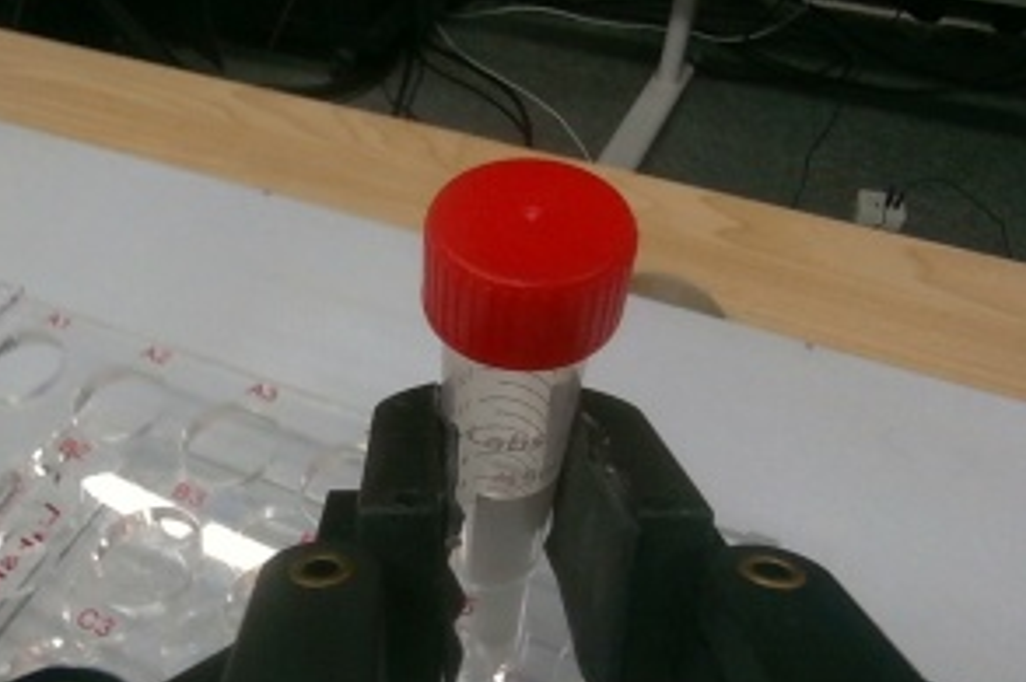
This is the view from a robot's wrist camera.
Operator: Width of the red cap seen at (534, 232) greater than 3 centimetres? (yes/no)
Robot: no
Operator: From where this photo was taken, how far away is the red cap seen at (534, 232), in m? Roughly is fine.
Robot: 0.06 metres
